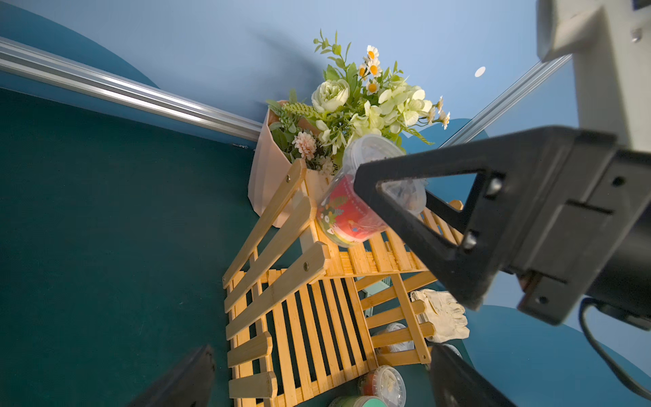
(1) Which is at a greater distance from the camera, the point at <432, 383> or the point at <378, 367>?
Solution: The point at <378, 367>.
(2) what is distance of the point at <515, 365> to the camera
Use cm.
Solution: 60.9cm.
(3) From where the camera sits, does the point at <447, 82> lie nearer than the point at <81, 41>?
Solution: No.
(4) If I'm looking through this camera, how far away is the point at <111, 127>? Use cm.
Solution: 40.0cm.
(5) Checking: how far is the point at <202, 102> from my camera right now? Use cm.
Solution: 45.9cm.
